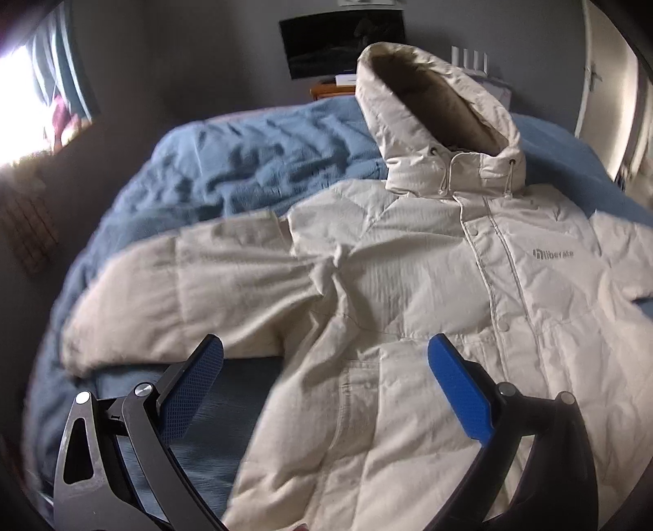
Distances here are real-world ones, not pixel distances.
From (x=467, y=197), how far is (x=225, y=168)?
454mm

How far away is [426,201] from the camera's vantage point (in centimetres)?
33.3

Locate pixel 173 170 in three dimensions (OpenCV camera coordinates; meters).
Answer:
(-0.397, -0.253, 0.529)

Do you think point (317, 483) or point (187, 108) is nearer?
point (317, 483)

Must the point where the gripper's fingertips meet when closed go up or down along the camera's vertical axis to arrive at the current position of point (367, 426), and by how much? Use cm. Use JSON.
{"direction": "down", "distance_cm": 8.9}

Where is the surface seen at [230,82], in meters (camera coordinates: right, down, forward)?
(-0.674, -1.294, 1.320)

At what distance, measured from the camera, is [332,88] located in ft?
3.663

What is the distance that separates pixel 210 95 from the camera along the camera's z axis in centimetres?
138.7

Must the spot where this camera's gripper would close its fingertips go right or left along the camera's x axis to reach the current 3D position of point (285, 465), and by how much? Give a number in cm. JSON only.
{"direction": "left", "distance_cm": 3.0}

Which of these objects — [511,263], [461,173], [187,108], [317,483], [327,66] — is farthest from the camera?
[187,108]

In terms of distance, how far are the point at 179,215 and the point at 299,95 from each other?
1.473 m

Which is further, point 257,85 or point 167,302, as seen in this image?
point 257,85

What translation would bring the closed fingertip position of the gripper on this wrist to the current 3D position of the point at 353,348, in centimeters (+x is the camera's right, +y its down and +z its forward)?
(2.4, 4.0, 9.5)

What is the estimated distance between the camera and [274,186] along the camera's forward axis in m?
0.424

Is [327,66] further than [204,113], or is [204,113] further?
[204,113]

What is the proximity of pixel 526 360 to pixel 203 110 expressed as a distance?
7.064ft

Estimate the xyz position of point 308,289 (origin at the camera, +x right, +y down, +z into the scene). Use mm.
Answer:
(-19, 21, 254)

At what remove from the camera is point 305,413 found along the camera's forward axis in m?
0.170

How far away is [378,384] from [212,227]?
26.6 cm

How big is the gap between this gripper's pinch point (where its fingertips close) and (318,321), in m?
0.105

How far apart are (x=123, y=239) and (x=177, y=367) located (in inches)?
14.46

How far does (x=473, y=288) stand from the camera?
26.0 centimetres

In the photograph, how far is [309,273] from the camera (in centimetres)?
26.8

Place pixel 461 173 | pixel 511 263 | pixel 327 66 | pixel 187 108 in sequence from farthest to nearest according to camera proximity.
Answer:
pixel 187 108 → pixel 327 66 → pixel 461 173 → pixel 511 263

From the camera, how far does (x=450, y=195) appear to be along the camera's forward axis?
0.344 metres

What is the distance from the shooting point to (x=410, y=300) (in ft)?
0.874

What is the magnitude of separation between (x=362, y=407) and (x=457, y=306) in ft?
0.498
